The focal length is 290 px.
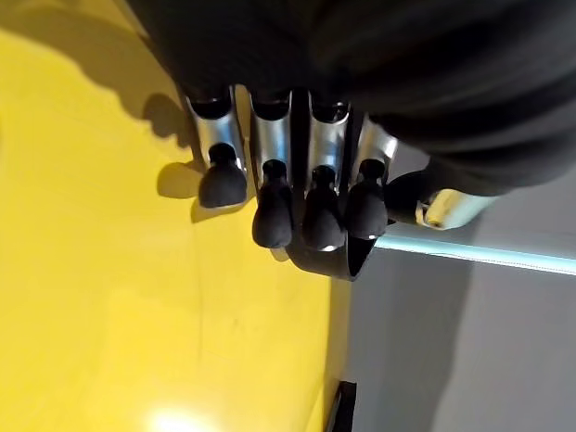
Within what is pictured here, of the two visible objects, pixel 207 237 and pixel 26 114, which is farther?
pixel 207 237

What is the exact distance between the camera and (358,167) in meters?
0.107

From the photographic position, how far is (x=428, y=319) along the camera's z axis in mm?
729

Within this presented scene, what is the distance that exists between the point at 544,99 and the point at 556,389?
100.8 centimetres

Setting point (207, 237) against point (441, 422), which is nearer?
point (207, 237)

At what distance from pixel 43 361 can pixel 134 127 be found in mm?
60

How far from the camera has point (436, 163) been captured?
3.35 inches

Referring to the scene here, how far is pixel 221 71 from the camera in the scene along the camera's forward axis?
70mm

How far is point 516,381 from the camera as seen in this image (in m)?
0.707

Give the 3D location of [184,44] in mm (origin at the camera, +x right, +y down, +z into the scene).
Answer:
(-22, -36, 63)

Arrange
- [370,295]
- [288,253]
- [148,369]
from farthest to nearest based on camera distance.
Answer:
[370,295] > [288,253] > [148,369]

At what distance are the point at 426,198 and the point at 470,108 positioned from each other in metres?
0.054

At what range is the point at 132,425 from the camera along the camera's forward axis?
0.291 ft

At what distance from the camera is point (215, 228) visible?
0.383 feet

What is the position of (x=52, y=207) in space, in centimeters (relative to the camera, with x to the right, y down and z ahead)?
(-5.0, -0.2, 6.3)

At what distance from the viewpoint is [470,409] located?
30.48 inches

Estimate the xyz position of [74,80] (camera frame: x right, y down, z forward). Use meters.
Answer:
(-0.046, -0.029, 0.065)

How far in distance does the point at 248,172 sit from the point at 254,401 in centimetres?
13.9

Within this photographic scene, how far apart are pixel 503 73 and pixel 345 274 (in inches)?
4.08

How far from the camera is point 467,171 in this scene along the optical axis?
67 mm

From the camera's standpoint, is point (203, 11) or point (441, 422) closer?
point (203, 11)

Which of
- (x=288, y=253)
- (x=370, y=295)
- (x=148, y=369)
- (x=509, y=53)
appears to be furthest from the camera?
(x=370, y=295)
